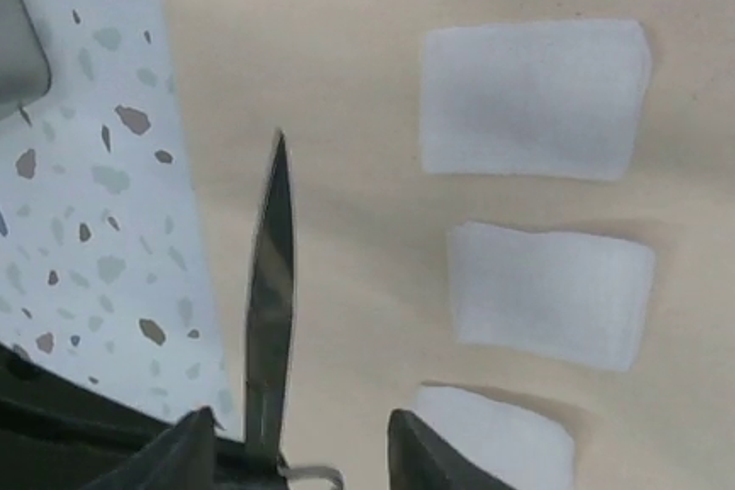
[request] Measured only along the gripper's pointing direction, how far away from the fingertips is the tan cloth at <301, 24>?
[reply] Still 16.5 cm.
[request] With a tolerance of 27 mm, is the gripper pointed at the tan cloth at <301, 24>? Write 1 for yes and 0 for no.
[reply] 1
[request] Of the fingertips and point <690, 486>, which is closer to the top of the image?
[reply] The fingertips are closer to the top edge than point <690, 486>.
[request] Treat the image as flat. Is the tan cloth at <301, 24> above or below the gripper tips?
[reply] In the image, the tan cloth at <301, 24> is above the gripper tips.
